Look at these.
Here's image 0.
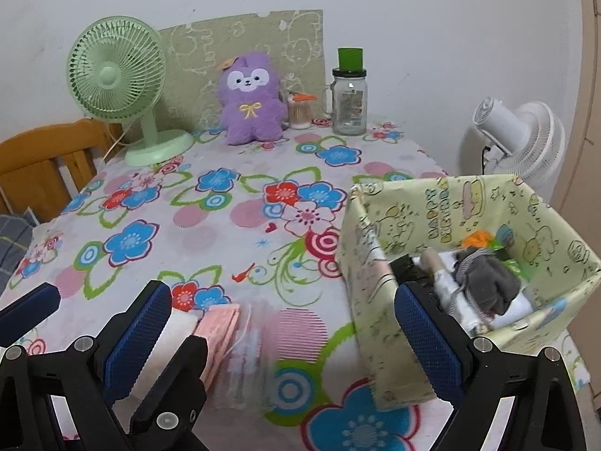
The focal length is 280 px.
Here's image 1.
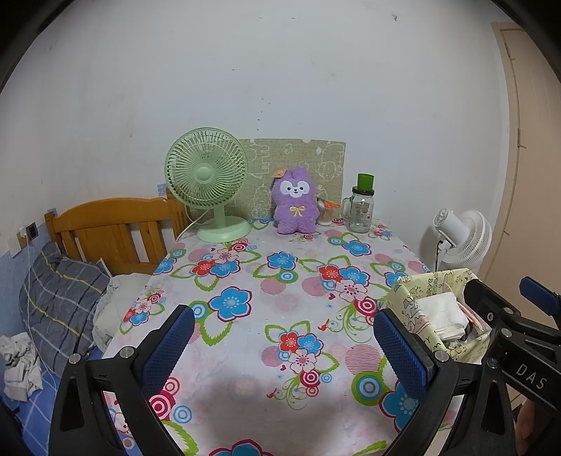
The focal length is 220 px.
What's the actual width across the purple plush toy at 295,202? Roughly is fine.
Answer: 13 cm.
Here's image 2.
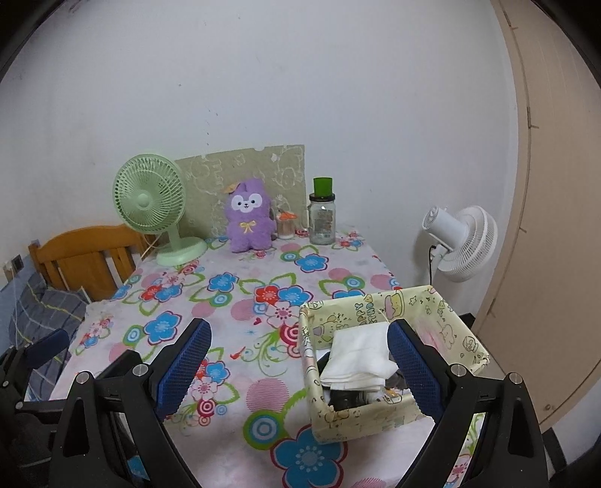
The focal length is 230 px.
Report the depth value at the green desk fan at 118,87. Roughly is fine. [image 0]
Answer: 42 cm.
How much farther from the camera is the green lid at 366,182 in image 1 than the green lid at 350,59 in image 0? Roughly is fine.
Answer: 10 cm.
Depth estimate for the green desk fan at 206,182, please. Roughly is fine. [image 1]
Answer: 49 cm.
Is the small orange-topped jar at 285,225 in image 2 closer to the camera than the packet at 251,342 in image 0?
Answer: No.
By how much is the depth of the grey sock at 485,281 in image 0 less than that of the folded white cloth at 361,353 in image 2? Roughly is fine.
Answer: 6 cm.
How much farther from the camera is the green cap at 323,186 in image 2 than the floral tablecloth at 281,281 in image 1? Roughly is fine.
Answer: 14 cm.
